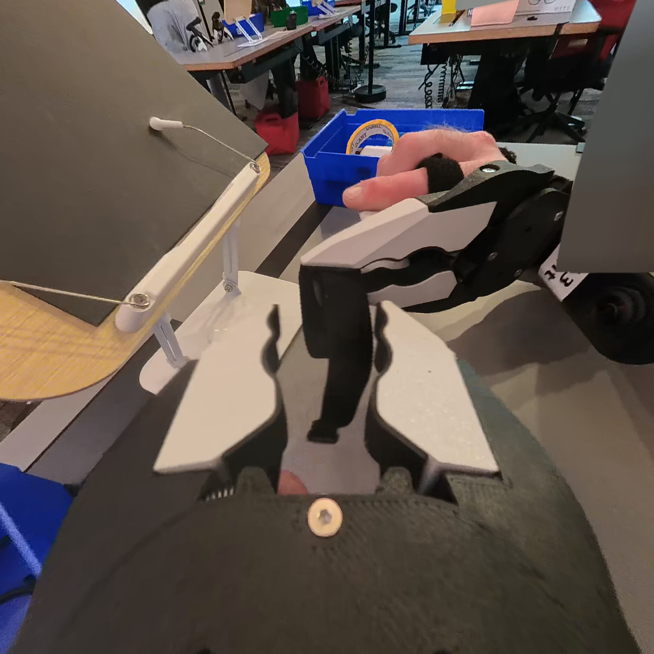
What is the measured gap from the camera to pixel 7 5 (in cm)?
21.0

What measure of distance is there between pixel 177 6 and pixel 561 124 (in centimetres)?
290.9

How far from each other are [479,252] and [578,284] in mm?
55

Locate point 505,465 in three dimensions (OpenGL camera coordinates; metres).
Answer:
(0.040, -0.031, -0.061)

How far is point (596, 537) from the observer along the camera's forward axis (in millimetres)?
219

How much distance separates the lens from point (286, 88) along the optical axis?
7.438ft

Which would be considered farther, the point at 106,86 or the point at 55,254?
the point at 106,86

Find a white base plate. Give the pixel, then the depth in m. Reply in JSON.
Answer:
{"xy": [254, 293], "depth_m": 0.422}

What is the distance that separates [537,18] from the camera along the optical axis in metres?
1.230

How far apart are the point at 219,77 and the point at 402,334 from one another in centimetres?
347.1

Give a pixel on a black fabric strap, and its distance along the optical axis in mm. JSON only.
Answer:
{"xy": [336, 329], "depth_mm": 131}

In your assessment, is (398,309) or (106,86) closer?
(398,309)

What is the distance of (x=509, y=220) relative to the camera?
0.481 feet

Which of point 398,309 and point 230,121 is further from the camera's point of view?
point 230,121

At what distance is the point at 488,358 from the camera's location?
1.055 feet

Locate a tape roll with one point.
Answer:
[371, 136]

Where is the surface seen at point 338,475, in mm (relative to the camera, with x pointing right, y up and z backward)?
(11, -143, -265)

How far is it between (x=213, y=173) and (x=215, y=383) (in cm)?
26.4

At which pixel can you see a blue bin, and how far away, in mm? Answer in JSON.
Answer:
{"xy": [332, 166], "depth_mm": 481}

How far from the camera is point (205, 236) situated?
0.223 metres

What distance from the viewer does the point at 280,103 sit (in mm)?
2330
